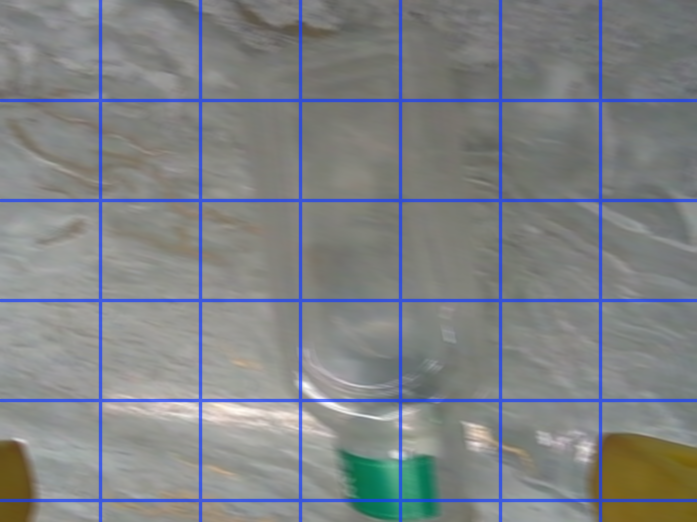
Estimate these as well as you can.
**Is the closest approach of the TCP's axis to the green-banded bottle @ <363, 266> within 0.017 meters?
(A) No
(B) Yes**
A

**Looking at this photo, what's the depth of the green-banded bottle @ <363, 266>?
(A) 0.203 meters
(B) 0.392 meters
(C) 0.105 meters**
A

